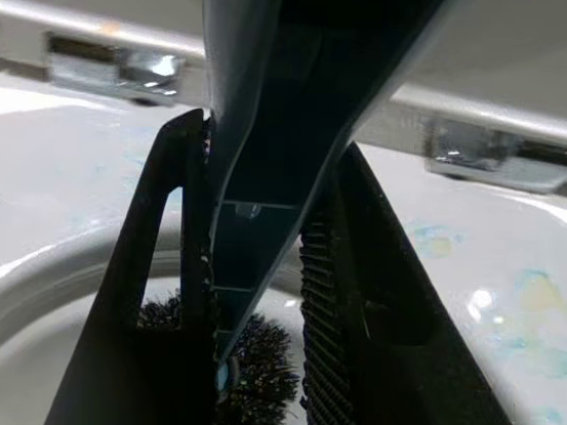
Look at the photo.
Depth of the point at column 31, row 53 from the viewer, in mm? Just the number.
265
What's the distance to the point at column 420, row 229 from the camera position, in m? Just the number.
0.297
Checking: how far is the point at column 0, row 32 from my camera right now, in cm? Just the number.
25.7
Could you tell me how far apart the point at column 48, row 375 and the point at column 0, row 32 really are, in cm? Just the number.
14.8
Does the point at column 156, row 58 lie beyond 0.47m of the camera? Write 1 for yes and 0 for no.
0
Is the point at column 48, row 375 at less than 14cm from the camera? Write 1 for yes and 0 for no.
0
